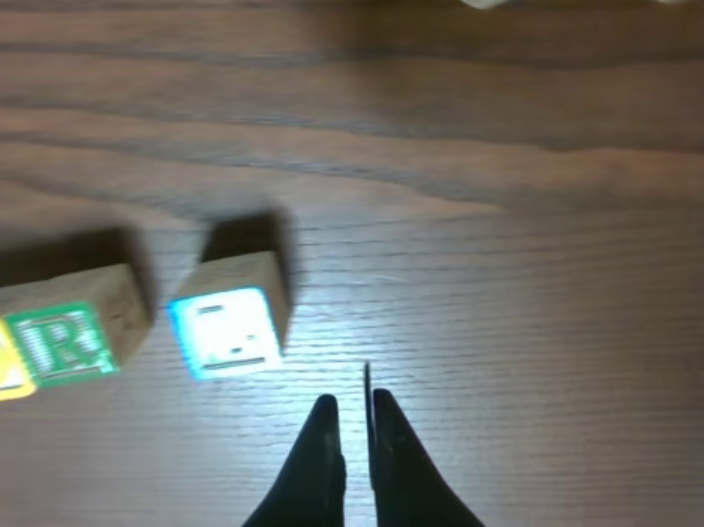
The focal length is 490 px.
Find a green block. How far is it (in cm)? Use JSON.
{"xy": [57, 331], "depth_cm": 15.1}
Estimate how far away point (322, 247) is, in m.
0.174
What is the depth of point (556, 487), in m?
0.210
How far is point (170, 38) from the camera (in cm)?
15.0
